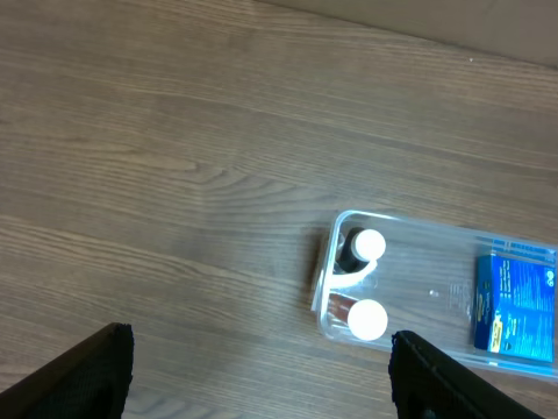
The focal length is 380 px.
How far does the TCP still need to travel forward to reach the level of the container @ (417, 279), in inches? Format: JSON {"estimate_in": 12.7}
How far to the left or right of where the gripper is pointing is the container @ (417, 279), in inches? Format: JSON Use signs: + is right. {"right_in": 7.8}
